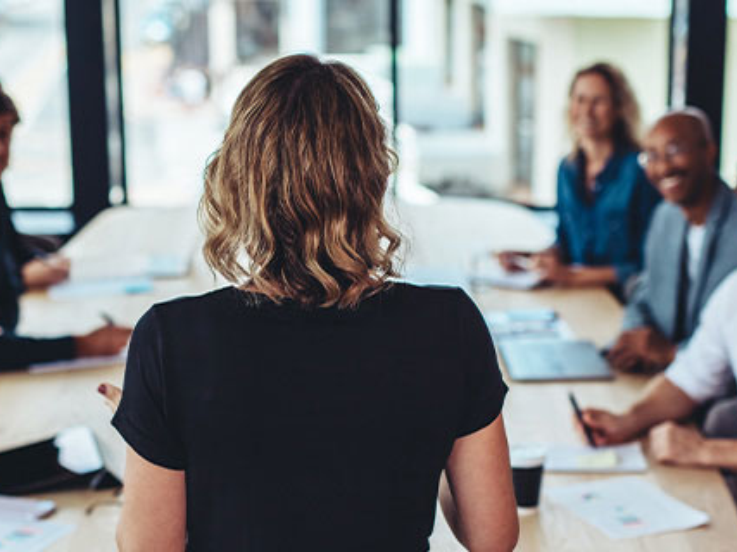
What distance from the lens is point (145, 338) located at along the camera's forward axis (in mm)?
1449

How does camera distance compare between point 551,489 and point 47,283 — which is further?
point 47,283

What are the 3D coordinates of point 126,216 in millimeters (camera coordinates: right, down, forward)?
(-985, -243, 5252)

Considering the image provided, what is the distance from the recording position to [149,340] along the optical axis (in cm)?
145

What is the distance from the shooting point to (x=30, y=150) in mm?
6246

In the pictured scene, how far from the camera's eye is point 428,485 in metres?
1.56

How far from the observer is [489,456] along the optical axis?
1.59 m

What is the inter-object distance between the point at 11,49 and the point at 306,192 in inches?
203

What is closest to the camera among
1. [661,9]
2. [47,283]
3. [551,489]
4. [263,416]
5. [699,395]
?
[263,416]

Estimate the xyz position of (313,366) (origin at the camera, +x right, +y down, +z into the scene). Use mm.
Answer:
(-63, 103, 1463)

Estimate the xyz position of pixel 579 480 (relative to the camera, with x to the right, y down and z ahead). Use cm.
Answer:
(39, 38, 238)

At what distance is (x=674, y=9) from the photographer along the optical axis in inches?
237

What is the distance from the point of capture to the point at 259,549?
1519 mm

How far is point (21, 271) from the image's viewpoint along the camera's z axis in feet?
12.9

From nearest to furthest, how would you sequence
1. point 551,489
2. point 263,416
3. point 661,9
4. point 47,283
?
1. point 263,416
2. point 551,489
3. point 47,283
4. point 661,9

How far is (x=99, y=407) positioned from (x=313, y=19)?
387cm

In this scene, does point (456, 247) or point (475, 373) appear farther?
point (456, 247)

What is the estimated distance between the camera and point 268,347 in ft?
4.78

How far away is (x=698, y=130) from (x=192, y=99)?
3.56 metres

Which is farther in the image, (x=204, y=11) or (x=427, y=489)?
(x=204, y=11)

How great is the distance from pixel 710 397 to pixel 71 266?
2.17 m

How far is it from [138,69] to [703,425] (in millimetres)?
4105

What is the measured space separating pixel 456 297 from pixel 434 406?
0.13m
